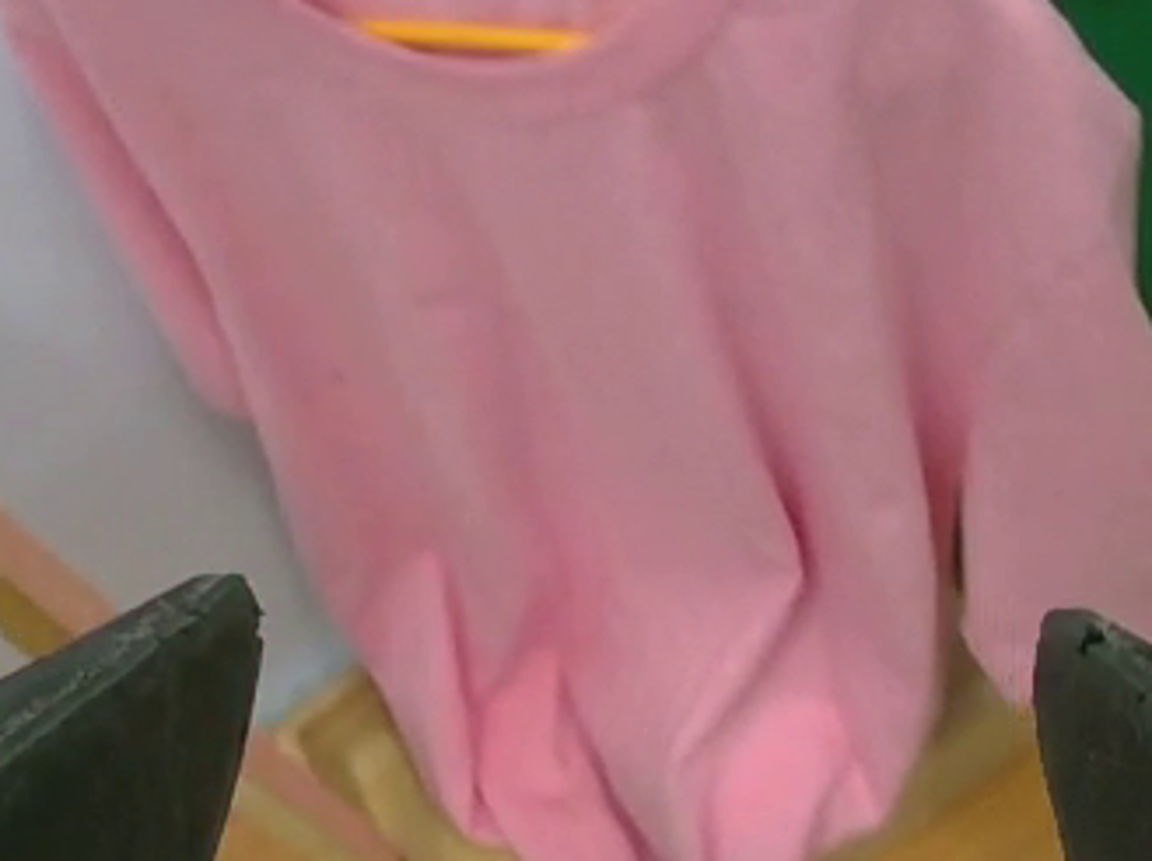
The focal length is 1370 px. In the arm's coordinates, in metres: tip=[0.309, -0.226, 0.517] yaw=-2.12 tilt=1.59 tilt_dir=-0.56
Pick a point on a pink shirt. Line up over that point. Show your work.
Pink shirt: pixel (639, 351)
Where the gripper would land: below the image
Error right in the image ≈ -0.075 m
Error up in the image ≈ 0.260 m
Image right, in the arm's axes = (cos(yaw), sin(yaw)) = (cos(-2.12), sin(-2.12)) = (-0.522, -0.853)
Image up, in the arm's axes = (-sin(yaw), cos(yaw)) = (0.853, -0.522)
Move = error right · image right + error up · image up = -0.075 · (-0.522, -0.853) + 0.260 · (0.853, -0.522) = (0.261, -0.072) m
Goal = tip + move = (0.309, -0.226) + (0.261, -0.072) = (0.570, -0.298) m
Distance to move = √(0.261² + (-0.072)²) = 0.271 m
Lined up already (within 0.02 m)? 0.271 ≥ 0.02, so no
